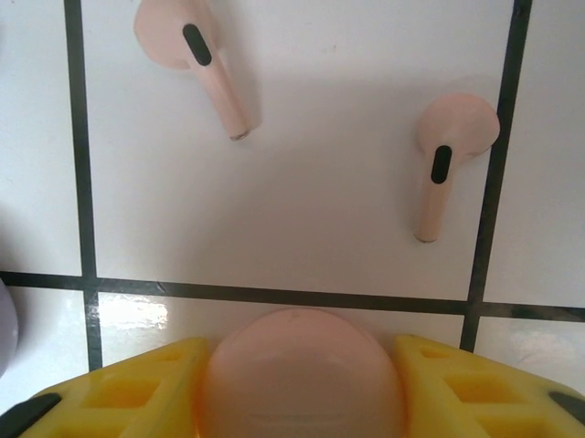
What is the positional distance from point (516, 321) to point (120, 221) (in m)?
0.10

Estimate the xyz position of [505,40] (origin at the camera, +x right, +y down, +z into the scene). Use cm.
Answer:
(4.7, -4.0, 7.9)

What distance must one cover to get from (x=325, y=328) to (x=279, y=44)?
6.6 centimetres

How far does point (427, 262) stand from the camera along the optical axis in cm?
9.0

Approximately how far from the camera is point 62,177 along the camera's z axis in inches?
3.49

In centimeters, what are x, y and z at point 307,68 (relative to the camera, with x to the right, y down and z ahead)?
(0.3, -3.5, 8.2)

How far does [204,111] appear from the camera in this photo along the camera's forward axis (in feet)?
0.28

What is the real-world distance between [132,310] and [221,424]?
0.124 ft

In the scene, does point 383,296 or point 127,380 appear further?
point 383,296

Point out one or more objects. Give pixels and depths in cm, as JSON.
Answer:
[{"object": "pale pink case", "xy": [303, 366], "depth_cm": 7.8}]

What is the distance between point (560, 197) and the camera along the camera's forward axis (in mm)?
85

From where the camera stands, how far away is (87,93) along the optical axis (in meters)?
0.08

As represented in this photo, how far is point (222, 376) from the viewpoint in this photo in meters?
0.08

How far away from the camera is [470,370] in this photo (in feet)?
0.23

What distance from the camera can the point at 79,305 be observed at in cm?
9.5

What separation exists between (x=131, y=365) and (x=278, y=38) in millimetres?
78
